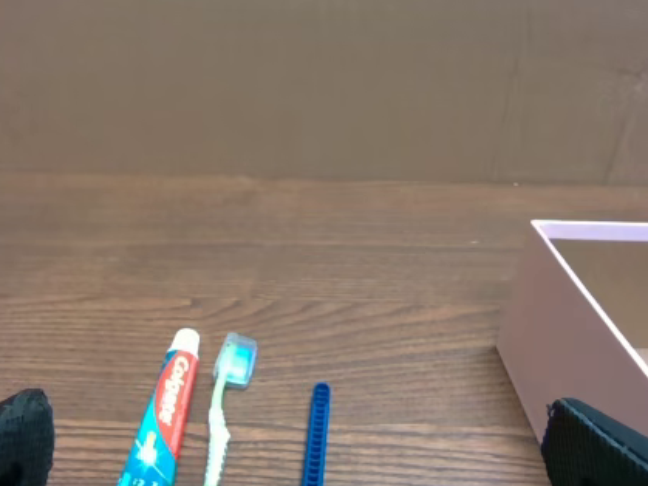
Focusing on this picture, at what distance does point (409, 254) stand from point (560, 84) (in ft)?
0.924

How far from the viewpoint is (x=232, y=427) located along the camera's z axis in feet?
0.972

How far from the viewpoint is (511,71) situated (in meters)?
0.561

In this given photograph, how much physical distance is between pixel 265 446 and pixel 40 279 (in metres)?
0.258

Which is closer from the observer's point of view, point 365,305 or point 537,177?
point 365,305

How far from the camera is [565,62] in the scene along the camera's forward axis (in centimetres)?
55.9

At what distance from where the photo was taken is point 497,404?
0.322 meters

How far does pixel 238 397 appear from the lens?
31.6 cm

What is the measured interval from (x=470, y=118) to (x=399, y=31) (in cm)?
13.1

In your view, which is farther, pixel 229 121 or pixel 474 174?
pixel 474 174

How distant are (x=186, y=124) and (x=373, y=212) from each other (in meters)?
0.240

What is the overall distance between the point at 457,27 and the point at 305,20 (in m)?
0.161

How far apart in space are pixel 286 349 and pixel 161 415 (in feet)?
0.341

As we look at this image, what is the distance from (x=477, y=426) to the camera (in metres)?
0.307

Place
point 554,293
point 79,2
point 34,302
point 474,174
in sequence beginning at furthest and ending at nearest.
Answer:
point 474,174 → point 79,2 → point 34,302 → point 554,293

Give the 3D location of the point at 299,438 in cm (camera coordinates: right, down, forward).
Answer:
(-1.5, 11.4, 29.2)

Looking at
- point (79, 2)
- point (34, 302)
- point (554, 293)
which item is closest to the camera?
point (554, 293)

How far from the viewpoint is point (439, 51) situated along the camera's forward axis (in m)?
0.547

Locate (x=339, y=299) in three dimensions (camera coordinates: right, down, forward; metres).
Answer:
(0.012, 0.046, 0.411)

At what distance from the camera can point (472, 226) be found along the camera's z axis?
528 mm

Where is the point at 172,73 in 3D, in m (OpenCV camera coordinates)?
(-0.168, -0.187, 0.547)

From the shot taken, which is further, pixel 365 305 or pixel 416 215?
pixel 416 215

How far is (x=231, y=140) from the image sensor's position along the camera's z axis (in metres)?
0.591
